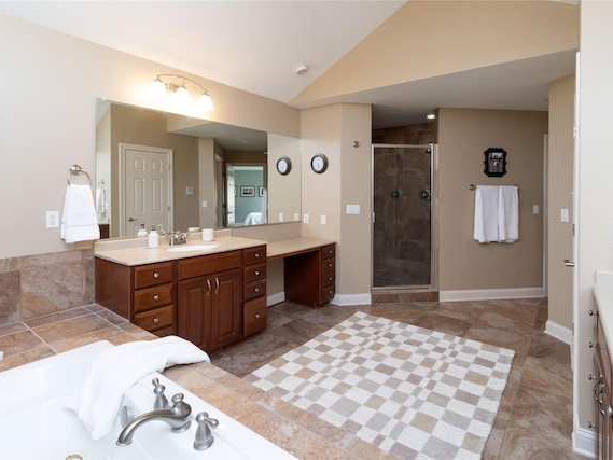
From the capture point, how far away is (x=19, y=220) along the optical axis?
6.64 ft

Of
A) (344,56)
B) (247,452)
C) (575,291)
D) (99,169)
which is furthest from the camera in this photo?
(344,56)

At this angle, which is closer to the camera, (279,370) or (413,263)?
(279,370)

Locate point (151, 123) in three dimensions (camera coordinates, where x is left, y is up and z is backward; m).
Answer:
(1.28, 0.88, -2.70)

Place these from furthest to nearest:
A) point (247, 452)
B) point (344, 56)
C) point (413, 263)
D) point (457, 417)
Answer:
point (413, 263) → point (344, 56) → point (457, 417) → point (247, 452)

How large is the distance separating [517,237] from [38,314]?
4800mm

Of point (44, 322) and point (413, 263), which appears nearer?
point (44, 322)

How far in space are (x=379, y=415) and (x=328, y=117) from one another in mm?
3160

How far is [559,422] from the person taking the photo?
1853 millimetres

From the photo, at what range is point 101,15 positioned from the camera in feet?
7.02

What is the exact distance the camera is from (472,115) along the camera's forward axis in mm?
4023

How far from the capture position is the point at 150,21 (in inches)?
90.5

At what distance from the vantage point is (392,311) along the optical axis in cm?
366

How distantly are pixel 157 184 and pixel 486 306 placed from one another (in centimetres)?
377

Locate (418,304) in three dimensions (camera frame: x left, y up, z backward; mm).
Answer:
(-1348, -893, -3933)

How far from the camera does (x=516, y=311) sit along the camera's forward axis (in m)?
3.67

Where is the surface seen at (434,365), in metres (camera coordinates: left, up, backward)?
(-0.98, -1.03, -2.49)

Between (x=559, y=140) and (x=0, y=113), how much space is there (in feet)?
14.1

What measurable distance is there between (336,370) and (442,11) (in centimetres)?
315

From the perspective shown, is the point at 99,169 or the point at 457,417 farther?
the point at 99,169

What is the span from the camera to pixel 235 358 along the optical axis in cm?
259

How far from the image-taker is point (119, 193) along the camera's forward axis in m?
2.49

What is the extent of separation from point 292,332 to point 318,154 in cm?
210
